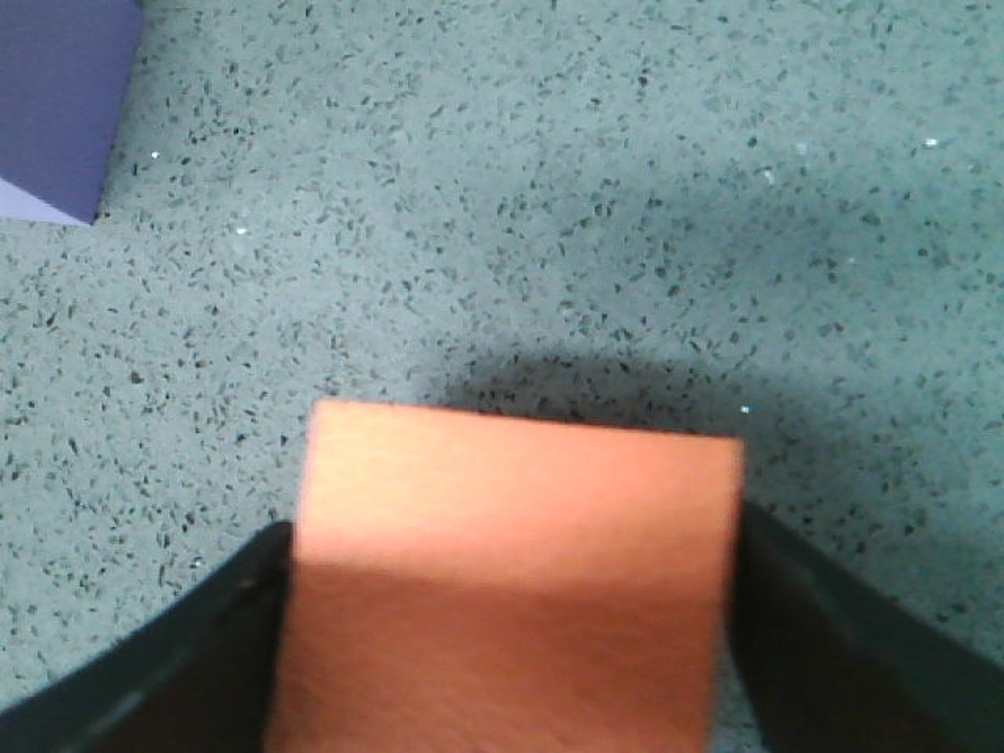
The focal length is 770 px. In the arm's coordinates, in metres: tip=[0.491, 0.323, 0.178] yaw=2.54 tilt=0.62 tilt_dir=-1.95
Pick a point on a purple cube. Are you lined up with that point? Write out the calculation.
Purple cube: at (68, 50)
Where the gripper would land if lowered straight down: (516, 570)
Gap right in the picture ≈ -0.103 m
Gap up in the picture ≈ 0.115 m
Picture right, in the arm's axes = (cos(yaw), sin(yaw)) = (cos(2.54), sin(2.54)) = (-0.824, 0.566)
Picture up, in the arm's axes = (-sin(yaw), cos(yaw)) = (-0.566, -0.824)
Move = gap right * picture right + gap up * picture up = -0.103 * (-0.824, 0.566) + 0.115 * (-0.566, -0.824) = (0.020, -0.153) m
Goal = tip + move = (0.491, 0.323) + (0.020, -0.153) = (0.511, 0.170) m
Distance to move = sqrt(0.020^2 + (-0.153)^2) = 0.154 m
Lined up (within 0.02 m)? 0.154 >= 0.02, so no
